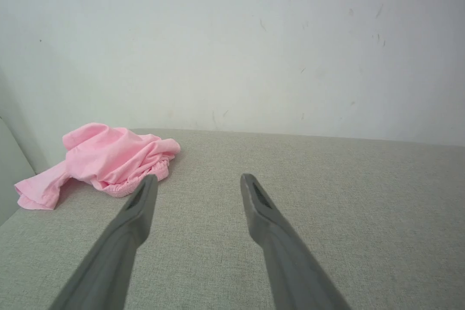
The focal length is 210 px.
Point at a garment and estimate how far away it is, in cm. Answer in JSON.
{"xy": [113, 155], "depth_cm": 31.2}
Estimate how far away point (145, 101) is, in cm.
68.1
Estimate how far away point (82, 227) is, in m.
0.283
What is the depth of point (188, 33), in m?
0.556
